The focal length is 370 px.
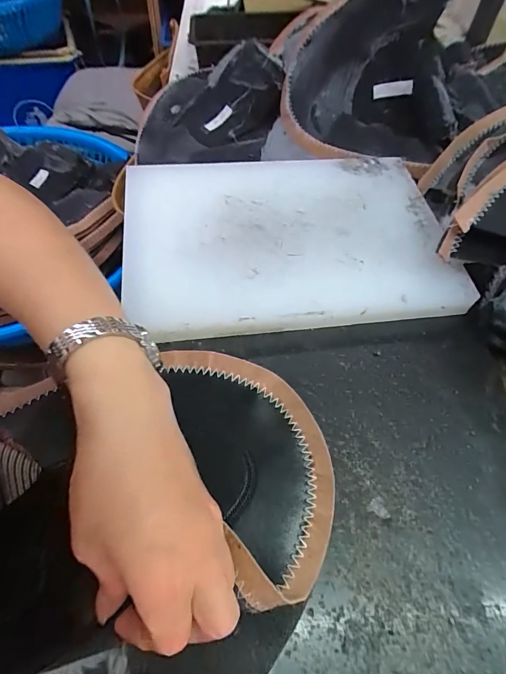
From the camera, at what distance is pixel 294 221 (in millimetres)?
355

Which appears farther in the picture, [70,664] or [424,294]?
[424,294]

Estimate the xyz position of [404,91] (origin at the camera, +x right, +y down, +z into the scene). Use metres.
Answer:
(0.177, -0.287, 0.432)

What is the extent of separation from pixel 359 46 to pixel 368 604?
0.528 meters

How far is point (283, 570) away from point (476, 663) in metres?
0.119

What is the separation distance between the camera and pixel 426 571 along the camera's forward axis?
0.231 meters

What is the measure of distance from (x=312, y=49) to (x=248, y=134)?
118mm

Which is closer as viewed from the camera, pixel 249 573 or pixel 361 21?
pixel 249 573

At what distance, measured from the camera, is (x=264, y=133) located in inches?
18.96

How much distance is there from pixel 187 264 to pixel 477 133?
0.340 meters

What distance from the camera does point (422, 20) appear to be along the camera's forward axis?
1.315ft

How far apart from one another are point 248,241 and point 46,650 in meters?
0.309

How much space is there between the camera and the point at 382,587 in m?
0.225

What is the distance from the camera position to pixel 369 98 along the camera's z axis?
443 mm

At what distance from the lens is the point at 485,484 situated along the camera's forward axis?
0.856 feet

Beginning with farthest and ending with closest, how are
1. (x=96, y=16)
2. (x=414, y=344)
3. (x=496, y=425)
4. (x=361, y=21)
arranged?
1. (x=96, y=16)
2. (x=361, y=21)
3. (x=414, y=344)
4. (x=496, y=425)

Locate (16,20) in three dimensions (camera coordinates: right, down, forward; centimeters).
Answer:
(-73.2, -98.2, 114.9)

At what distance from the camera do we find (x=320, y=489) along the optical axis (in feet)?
0.784

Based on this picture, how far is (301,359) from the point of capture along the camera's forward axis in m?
0.306

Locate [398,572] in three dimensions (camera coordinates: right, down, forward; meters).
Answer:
(0.090, 0.146, 0.230)

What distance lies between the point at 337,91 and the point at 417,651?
52.9cm

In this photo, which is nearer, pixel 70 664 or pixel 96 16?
pixel 70 664

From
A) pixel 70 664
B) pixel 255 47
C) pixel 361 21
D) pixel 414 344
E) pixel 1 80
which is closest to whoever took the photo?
pixel 70 664
